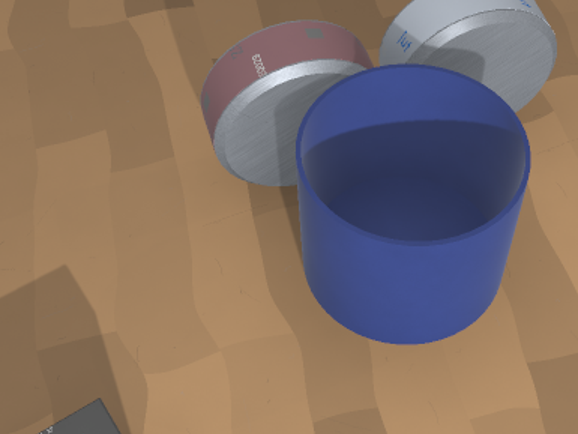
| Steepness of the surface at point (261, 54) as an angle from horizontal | 19° |
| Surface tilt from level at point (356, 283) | 89° |
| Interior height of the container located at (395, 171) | 7.8 cm |
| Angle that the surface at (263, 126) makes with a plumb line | 0° |
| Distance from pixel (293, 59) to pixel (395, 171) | 9.3 cm |
